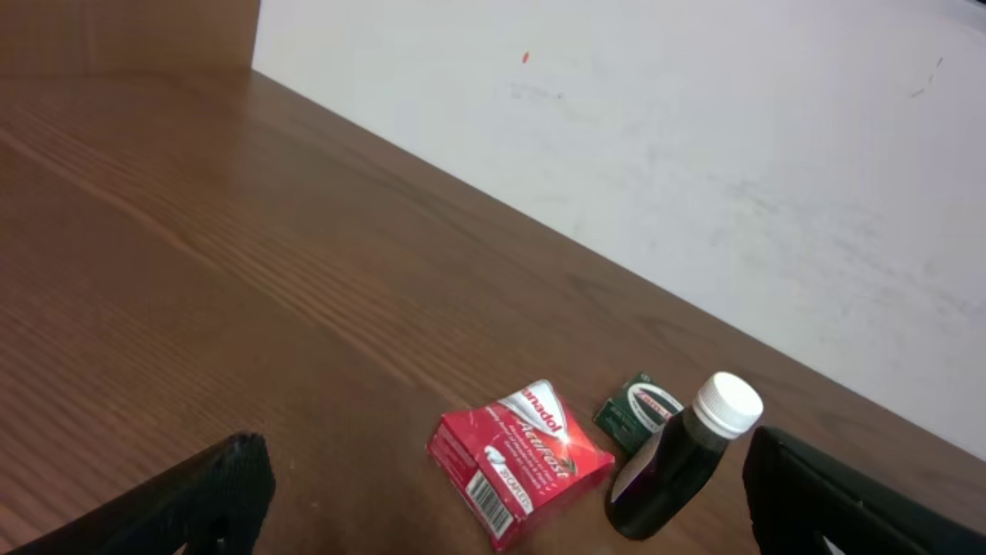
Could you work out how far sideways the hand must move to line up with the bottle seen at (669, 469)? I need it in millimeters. right 95
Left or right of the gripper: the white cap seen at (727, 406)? right
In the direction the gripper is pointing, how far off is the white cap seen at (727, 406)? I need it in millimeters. 131
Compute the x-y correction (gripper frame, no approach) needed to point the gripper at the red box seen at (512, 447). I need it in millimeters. right 9 / down 130
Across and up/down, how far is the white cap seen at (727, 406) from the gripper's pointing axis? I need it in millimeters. right 120 / down 99
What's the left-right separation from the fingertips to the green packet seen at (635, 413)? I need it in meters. right 0.099
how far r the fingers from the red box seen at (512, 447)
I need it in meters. 0.187
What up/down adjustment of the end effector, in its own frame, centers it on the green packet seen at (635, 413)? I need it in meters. down 0.171
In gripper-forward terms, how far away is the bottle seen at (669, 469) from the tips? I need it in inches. 5.1
